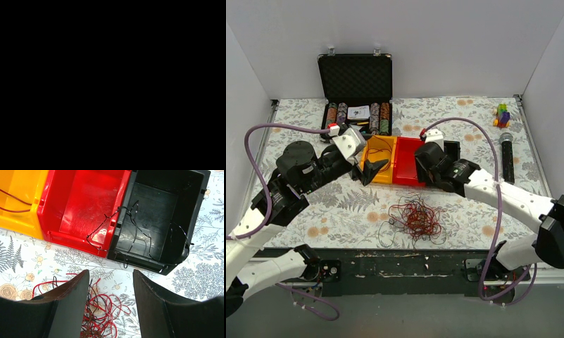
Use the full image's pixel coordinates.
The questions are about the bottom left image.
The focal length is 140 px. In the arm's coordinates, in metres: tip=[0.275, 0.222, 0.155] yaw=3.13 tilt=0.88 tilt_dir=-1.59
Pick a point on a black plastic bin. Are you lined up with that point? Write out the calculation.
Black plastic bin: pixel (157, 205)
Going straight down, the gripper lands at: (111, 264)
Offset right in the picture ~ 0.097 m
Offset up in the picture ~ 0.125 m
Picture right, in the arm's axes = (cos(yaw), sin(yaw)) = (cos(3.13), sin(3.13)) = (-1.000, 0.012)
Picture up, in the arm's axes = (-sin(yaw), cos(yaw)) = (-0.012, -1.000)
Move = offset right * picture right + offset up * picture up = 0.097 * (-1.000, 0.012) + 0.125 * (-0.012, -1.000) = (-0.099, -0.124) m
New position = tip + move = (0.275, 0.222) + (-0.099, -0.124) = (0.176, 0.098) m
Length of the move = sqrt((-0.099)**2 + (-0.124)**2) = 0.159 m
Lined up (within 0.02 m)? 0.159 >= 0.02, so no
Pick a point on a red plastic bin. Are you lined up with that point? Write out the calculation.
Red plastic bin: pixel (80, 201)
Going straight down, the gripper lands at: (111, 264)
Offset right in the picture ~ -0.064 m
Offset up in the picture ~ 0.131 m
Picture right, in the arm's axes = (cos(yaw), sin(yaw)) = (cos(3.13), sin(3.13)) = (-1.000, 0.012)
Picture up, in the arm's axes = (-sin(yaw), cos(yaw)) = (-0.012, -1.000)
Move = offset right * picture right + offset up * picture up = -0.064 * (-1.000, 0.012) + 0.131 * (-0.012, -1.000) = (0.062, -0.132) m
New position = tip + move = (0.275, 0.222) + (0.062, -0.132) = (0.337, 0.090) m
Length of the move = sqrt(0.062**2 + (-0.132)**2) = 0.146 m
Lined up (within 0.02 m)? 0.146 >= 0.02, so no
